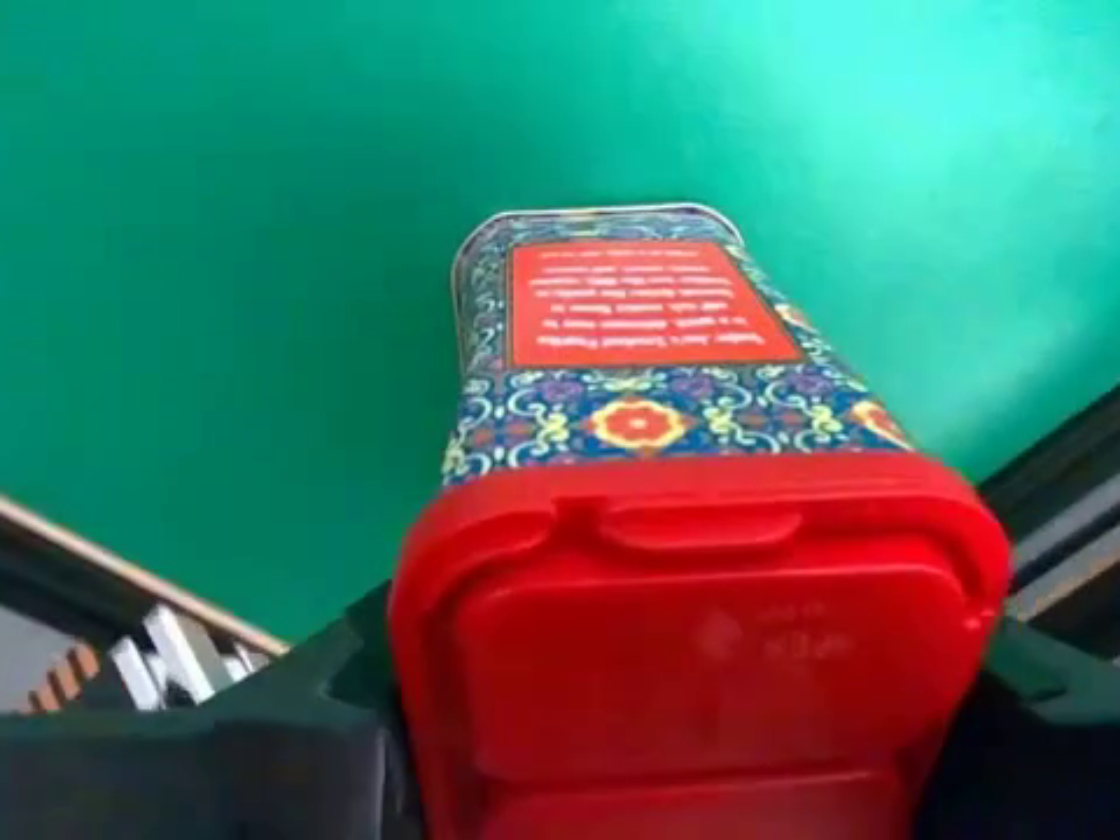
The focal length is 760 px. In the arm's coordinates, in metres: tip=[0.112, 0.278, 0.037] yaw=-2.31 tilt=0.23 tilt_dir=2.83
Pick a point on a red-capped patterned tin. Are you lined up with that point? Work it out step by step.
Red-capped patterned tin: at (640, 374)
Where the gripper would land: (618, 411)
Offset right in the image ≈ -0.007 m (measured parallel to the ground, though from here the point appears right of the landing spot)
Offset up in the image ≈ 0.040 m
Image right, in the arm's axes = (cos(yaw), sin(yaw)) = (cos(-2.31), sin(-2.31)) = (-0.674, -0.739)
Image up, in the arm's axes = (-sin(yaw), cos(yaw)) = (0.739, -0.674)
Move = offset right * image right + offset up * image up = -0.007 * (-0.674, -0.739) + 0.040 * (0.739, -0.674) = (0.034, -0.022) m
Target = tip + move = (0.112, 0.278) + (0.034, -0.022) = (0.146, 0.256) m
Length of the move = sqrt(0.034^2 + (-0.022)^2) = 0.040 m
Lined up (within 0.02 m)? 0.040 >= 0.02, so no
